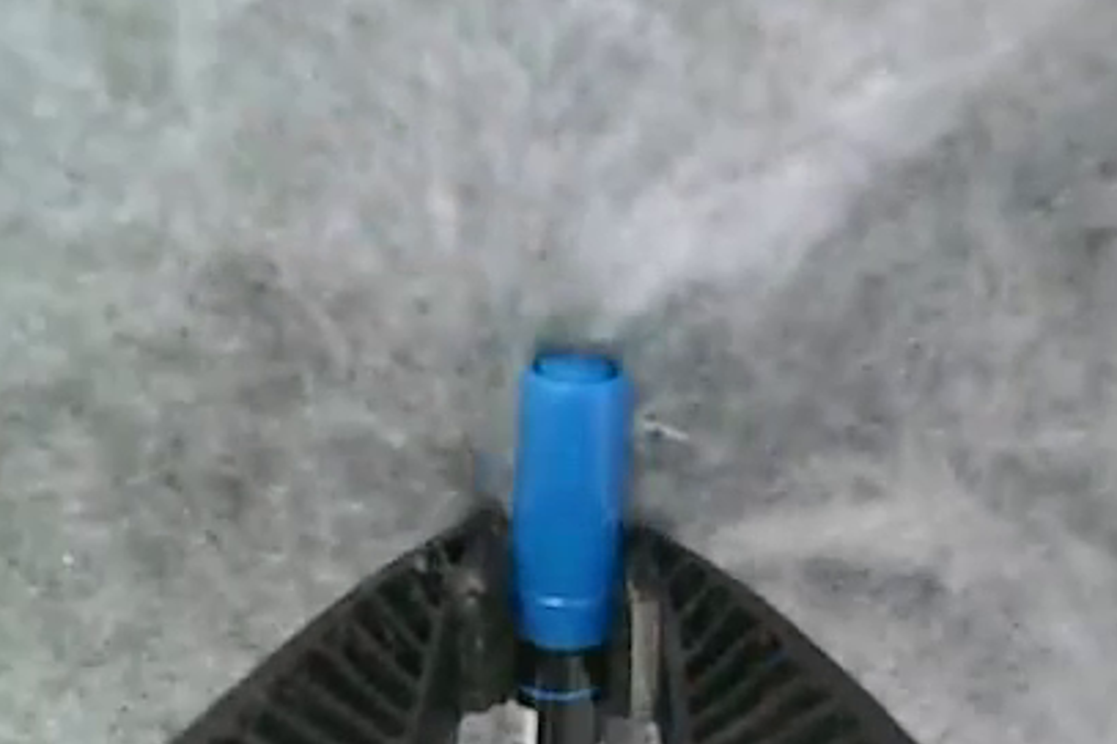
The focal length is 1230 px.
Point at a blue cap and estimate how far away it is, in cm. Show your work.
Location: (577, 399)
Edges: (561, 650), (580, 354)
Span in the image = √((580 - 561)² + (650 - 354)²) = 297 px
Actual span ≈ 2.9 cm
Distance from the camera = focal length · actual span / span in the image = 1230 · 2.9 / 297 = 12.0 cm
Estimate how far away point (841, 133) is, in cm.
11.1
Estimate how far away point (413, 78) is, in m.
0.110
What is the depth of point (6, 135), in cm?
11.2
